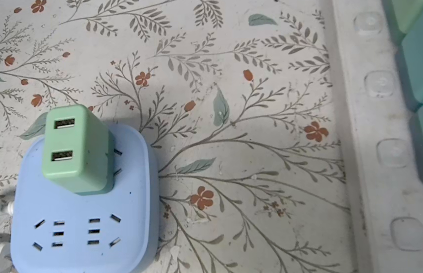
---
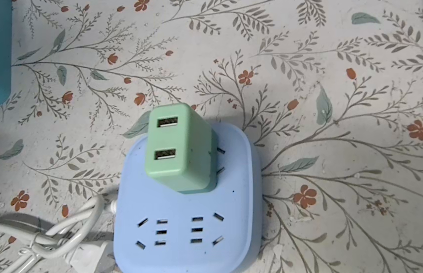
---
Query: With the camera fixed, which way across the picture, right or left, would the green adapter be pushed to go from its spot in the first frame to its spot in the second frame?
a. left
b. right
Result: b. right
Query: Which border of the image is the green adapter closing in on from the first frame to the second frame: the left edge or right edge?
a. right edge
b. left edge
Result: a. right edge
